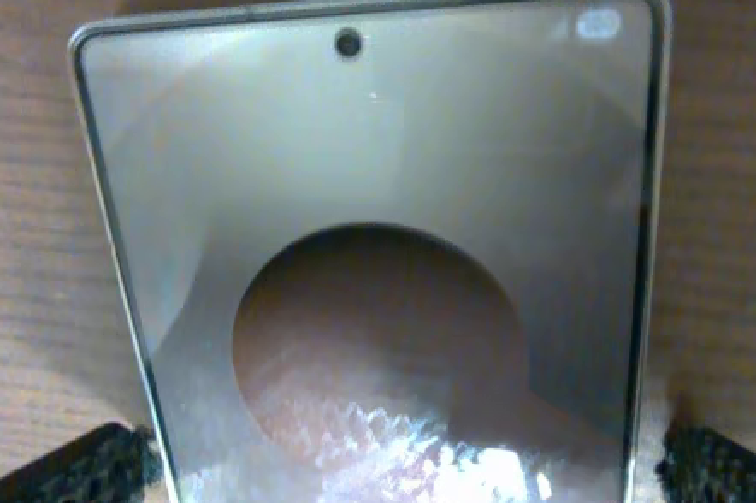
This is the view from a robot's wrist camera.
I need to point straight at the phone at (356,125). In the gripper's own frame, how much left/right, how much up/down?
7 mm left and 54 mm up

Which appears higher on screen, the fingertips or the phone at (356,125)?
The phone at (356,125)

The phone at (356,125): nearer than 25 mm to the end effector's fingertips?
Nope

